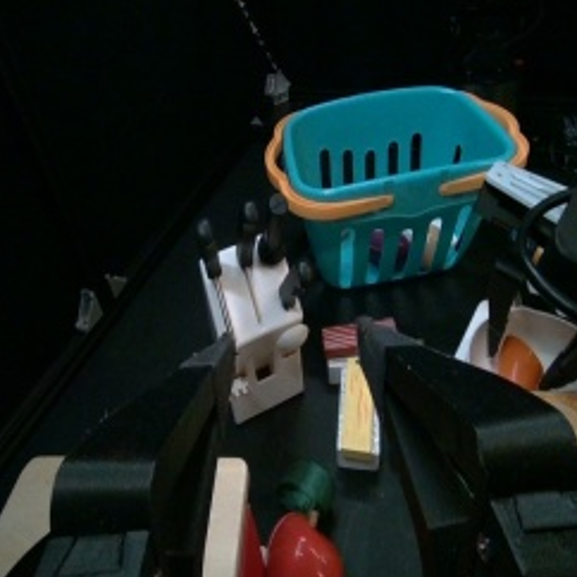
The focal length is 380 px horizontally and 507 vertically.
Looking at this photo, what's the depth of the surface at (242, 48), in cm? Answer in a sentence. Relative to the camera, the surface at (242, 48) sits at a depth of 70.4 cm.
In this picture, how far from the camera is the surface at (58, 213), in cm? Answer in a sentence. Measured from the camera, the surface at (58, 213) is 40.2 cm away.
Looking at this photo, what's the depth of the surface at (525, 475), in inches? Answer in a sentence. The surface at (525, 475) has a depth from the camera of 2.8 in.
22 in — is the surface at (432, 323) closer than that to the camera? Yes.
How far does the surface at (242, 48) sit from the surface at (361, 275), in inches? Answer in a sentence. Between the surface at (361, 275) and the surface at (242, 48), the distance is 18.3 in.
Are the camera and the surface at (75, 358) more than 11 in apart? Yes.
